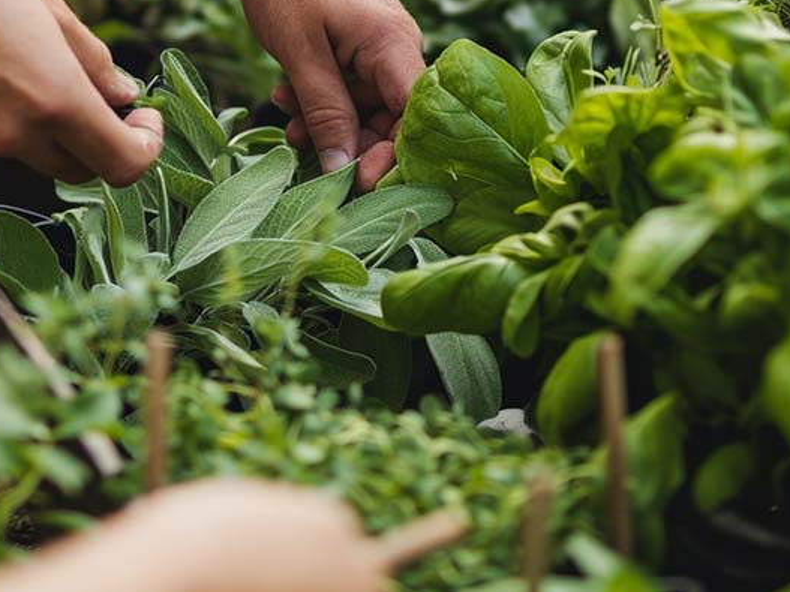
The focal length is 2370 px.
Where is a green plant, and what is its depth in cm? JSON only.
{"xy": [251, 249], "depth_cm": 107.9}
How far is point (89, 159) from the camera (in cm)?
105.6
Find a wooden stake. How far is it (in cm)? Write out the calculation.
Location: (613, 441)
Endpoints: (609, 334), (621, 555)
Size in the image = √((621 − 609)² + (555 − 334)²) = 221 px
Actual size ≈ 8.4 cm
Distance = focal length × actual size / size in the image = 2370 × 8.4 / 221 = 90.1 cm
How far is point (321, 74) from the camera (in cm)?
121.0
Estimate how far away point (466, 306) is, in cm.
100.0
